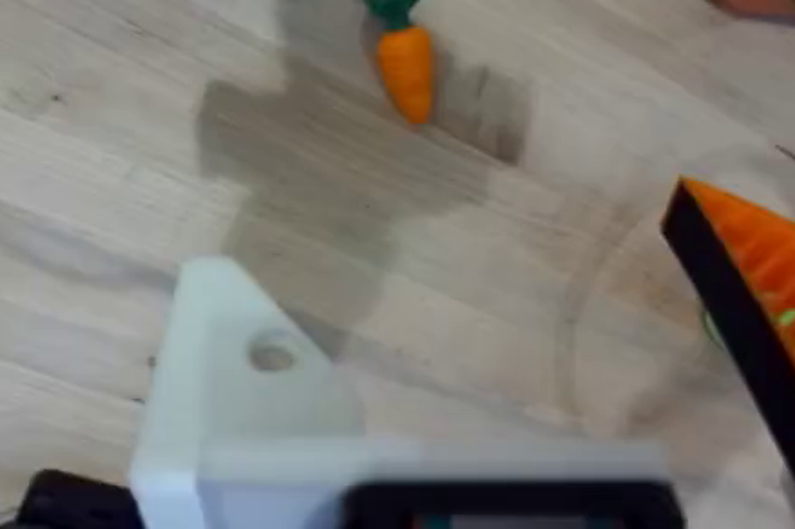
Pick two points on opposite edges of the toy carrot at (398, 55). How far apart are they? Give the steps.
Actual size ≈ 2.9 cm
Opposite edges: (377, 60), (430, 49)
Apparent size = sqrt((430 - 377)^2 + (60 - 49)^2) = 54 px
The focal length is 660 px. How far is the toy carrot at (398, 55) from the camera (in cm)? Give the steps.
Distance = focal length * actual size / apparent size = 660 * 2.9 / 54 = 35.4 cm
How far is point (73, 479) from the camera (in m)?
0.39
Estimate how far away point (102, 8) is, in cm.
34.1
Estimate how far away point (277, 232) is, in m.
0.38
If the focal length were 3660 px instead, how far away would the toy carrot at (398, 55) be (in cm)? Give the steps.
Distance = focal length * actual size / apparent size = 3660 * 2.9 / 54 = 196.6 cm
